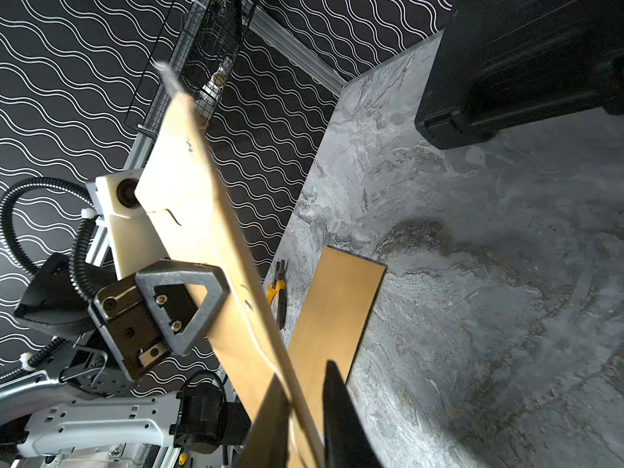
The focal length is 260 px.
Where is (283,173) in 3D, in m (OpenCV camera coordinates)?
(-0.087, -0.168, 0.777)

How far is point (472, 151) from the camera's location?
0.328m

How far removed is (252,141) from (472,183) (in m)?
0.576

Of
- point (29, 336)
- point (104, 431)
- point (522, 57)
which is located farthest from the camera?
point (29, 336)

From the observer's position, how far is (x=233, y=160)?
27.95 inches

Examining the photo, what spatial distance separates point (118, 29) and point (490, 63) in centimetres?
71.0

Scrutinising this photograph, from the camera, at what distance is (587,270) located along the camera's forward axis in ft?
0.681

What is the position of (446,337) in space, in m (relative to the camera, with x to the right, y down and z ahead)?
(0.141, 0.101, 0.278)

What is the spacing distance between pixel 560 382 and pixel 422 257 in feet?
0.532

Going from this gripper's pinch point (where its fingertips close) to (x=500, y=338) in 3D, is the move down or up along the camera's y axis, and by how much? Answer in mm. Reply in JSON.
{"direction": "down", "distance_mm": 39}

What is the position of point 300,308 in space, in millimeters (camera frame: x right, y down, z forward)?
(-25, 140, 533)

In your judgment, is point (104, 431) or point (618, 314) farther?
point (104, 431)

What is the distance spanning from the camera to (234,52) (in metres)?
0.584

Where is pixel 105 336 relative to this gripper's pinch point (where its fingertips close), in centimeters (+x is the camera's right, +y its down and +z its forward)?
(-12.7, 1.0, 6.5)

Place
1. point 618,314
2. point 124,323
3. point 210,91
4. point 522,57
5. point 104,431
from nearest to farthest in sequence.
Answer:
1. point 124,323
2. point 618,314
3. point 522,57
4. point 104,431
5. point 210,91

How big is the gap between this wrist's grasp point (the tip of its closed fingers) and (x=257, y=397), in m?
0.050

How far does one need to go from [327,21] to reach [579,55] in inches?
21.36

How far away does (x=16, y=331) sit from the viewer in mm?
558

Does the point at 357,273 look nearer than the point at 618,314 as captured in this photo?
No

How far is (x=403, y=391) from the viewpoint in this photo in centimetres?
29.7

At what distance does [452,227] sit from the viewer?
0.315 m

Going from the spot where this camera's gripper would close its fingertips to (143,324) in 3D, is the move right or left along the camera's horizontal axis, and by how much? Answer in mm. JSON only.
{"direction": "left", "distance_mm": 110}

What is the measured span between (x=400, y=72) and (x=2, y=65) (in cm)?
77.0

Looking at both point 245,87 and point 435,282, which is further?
point 245,87

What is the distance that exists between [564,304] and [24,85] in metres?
0.883

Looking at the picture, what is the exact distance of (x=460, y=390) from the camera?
252 millimetres

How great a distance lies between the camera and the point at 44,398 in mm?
316
